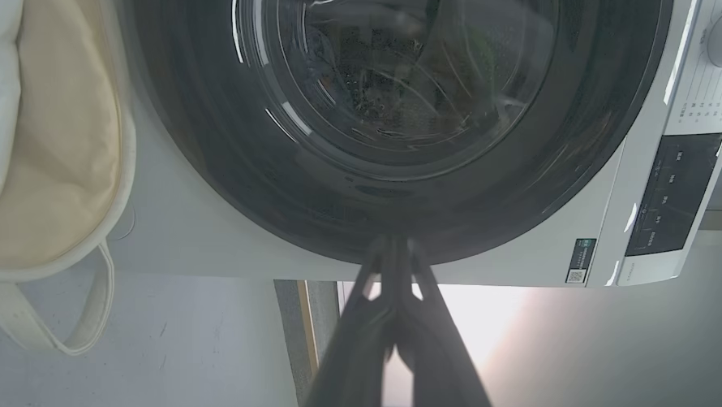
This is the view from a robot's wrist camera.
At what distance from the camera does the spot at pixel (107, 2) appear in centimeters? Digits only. 40.9
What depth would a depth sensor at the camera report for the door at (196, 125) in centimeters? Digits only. 43.8
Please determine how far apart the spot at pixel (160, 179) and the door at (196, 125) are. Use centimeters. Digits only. 13.2
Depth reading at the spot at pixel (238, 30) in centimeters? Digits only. 41.9
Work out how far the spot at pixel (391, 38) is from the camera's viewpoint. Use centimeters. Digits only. 42.0
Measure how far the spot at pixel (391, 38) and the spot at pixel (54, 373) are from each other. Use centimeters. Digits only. 66.9
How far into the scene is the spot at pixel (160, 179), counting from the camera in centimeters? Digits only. 52.9
